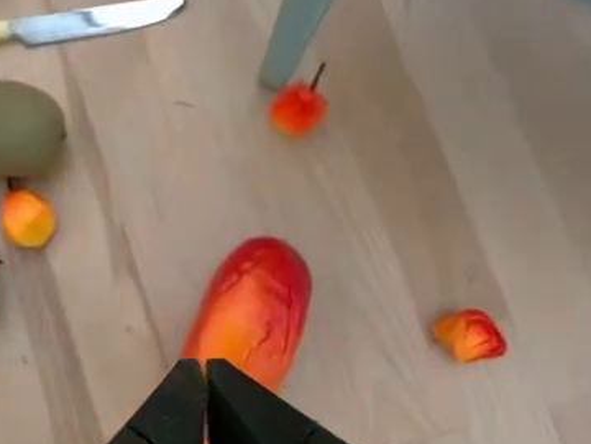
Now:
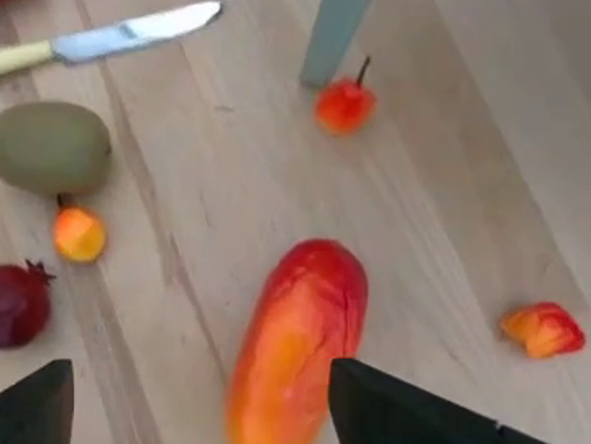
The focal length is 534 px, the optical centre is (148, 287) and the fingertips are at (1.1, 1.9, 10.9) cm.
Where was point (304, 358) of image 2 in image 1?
[247, 351]
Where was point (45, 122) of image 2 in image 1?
out of view
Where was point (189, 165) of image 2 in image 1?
[144, 156]
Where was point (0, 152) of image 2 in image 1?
out of view
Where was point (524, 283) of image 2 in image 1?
[454, 290]
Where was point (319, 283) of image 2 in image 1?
[265, 279]
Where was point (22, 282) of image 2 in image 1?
out of view
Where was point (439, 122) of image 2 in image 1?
[385, 131]
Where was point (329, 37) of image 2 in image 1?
[287, 40]
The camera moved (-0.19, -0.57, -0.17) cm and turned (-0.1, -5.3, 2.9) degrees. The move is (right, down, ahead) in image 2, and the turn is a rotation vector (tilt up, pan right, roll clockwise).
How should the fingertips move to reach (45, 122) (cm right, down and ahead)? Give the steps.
In image 1: out of view, so can't triangulate
Depth ≈ 28.3 cm
Right of the camera = (x - centre x) * depth / focal length = (45 - 148) * 28.3 / 534 = -5.5 cm
Down from the camera = (y - centre y) * depth / focal length = (122 - 287) * 28.3 / 534 = -8.7 cm
From the fingertips = (right, down, depth) - fingertips = (-5.5, -8.7, 28.3) - (1.1, 1.9, 10.9) = (-6.6, -10.6, 17.4) cm
Between the fingers? no
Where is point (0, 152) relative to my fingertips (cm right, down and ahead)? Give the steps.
In image 1: out of view, so can't triangulate
Depth ≈ 28.9 cm
Right of the camera = (x - centre x) * depth / focal length = (0 - 148) * 28.9 / 534 = -8.0 cm
Down from the camera = (y - centre y) * depth / focal length = (152 - 287) * 28.9 / 534 = -7.3 cm
From the fingertips = (right, down, depth) - fingertips = (-8.0, -7.3, 28.9) - (1.1, 1.9, 10.9) = (-9.1, -9.2, 18.0) cm
Between the fingers? no
